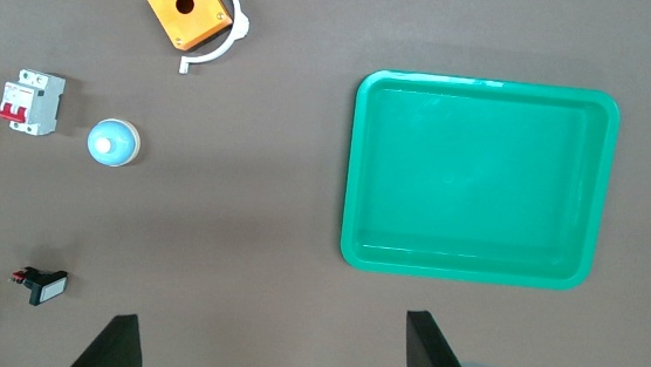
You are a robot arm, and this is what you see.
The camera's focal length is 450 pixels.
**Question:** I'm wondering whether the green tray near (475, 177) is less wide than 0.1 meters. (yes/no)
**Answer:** No.

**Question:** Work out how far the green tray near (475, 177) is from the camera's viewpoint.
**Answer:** About 605 millimeters from the camera.

